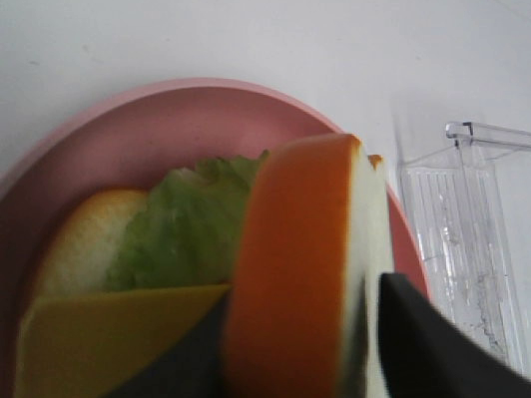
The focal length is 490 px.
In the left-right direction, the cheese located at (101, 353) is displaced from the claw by 5.3 centimeters left.
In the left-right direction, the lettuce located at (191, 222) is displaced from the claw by 3.8 centimeters left.
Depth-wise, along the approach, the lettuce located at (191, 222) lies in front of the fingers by 3.6 centimeters.
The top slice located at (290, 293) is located 4.2 centimeters from the end effector's fingertips.
